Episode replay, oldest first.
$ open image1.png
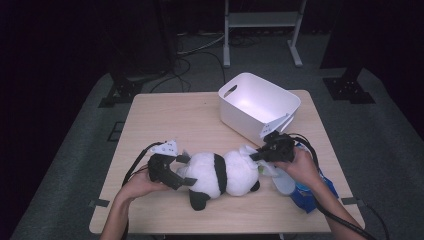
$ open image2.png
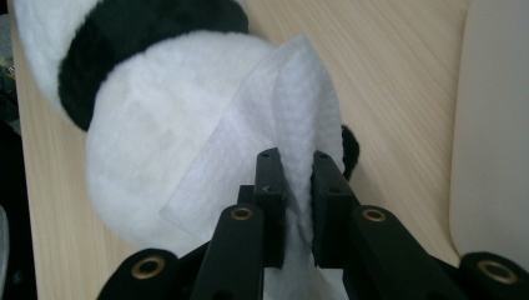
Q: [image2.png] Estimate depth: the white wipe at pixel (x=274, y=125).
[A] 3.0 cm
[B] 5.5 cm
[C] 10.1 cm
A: [C]
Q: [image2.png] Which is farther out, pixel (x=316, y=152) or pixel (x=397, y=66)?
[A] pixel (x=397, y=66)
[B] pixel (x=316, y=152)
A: [A]
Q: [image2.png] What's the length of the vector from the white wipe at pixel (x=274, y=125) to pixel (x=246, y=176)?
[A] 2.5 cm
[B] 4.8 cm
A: [A]
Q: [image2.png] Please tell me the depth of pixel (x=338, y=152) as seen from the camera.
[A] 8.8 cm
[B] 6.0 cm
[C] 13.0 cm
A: [C]
